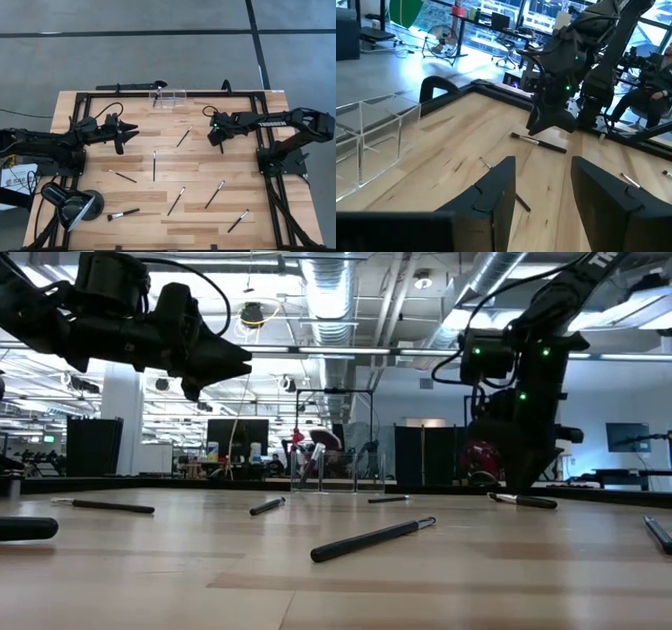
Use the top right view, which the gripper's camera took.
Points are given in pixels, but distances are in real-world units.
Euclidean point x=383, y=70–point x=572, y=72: 312cm
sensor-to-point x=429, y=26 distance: 426cm
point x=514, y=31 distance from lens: 382cm
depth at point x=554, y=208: 34cm
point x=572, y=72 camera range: 40cm
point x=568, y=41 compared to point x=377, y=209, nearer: Point x=377, y=209
